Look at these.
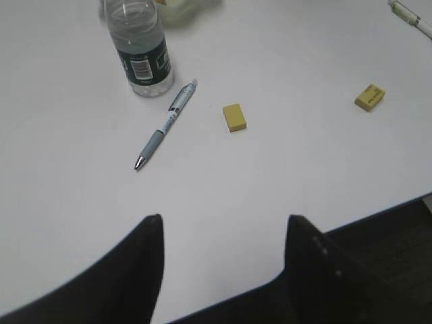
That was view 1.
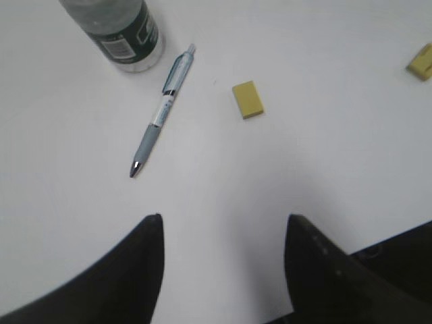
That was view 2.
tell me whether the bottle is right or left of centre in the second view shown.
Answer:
left
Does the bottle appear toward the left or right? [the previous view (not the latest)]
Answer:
left
